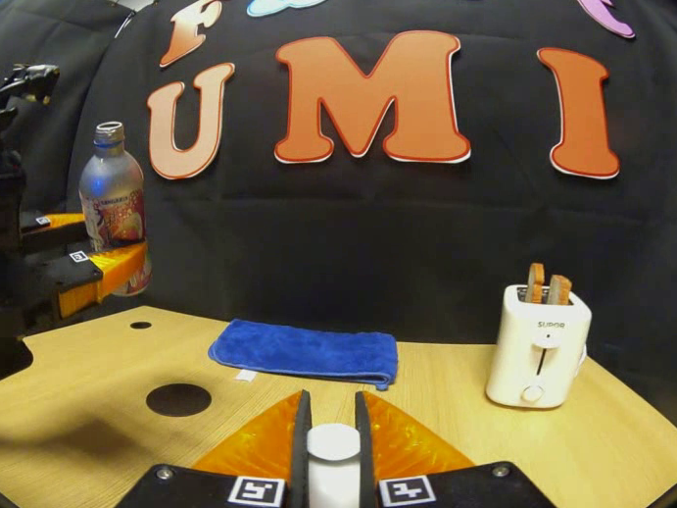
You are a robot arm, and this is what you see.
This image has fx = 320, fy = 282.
lens-to-folded blue cloth near [307, 352] distance ... 20.2 inches.
distance from camera to the point at [362, 29] ... 18.4 inches.
depth to the white toaster near [539, 344] ... 11.8 inches.
measured depth of the dark round coaster near [178, 399] ... 13.7 inches.
distance from camera to the point at [362, 162] ... 20.9 inches.
the point at [336, 242] distance from viewpoint ... 22.7 inches.
distance from camera to the point at [348, 213] ... 22.0 inches.
